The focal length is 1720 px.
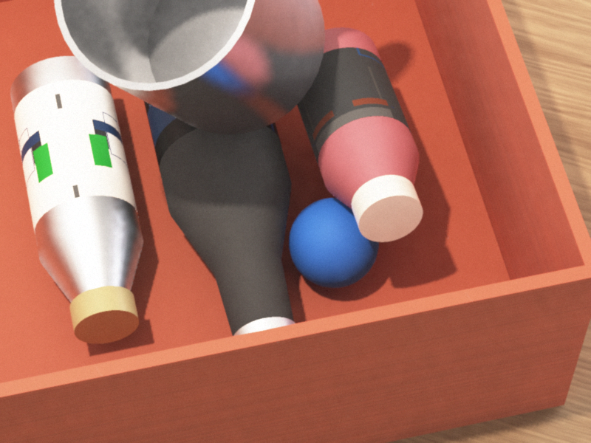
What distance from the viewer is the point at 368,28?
0.914m

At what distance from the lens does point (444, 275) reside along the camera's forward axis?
834mm

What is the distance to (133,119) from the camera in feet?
2.895

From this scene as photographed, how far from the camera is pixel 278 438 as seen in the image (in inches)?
29.91

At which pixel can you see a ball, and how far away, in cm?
[330, 245], 79.7 cm

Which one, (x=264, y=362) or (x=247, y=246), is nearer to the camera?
(x=264, y=362)

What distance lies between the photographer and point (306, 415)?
74.7 centimetres

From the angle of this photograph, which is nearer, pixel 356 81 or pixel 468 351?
pixel 468 351

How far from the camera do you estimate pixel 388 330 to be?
27.44 inches

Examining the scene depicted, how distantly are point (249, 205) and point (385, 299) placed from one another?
8.5 cm

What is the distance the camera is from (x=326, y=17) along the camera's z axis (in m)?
0.918

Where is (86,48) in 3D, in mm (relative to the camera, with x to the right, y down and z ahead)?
(-88, -73, 726)

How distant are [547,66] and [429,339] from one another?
9.65 inches

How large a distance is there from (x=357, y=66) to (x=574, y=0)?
0.568 feet

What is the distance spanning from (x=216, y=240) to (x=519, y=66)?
0.522ft

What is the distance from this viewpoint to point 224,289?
0.787 meters

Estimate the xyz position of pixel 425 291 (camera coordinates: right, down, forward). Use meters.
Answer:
(0.063, 0.034, 0.829)
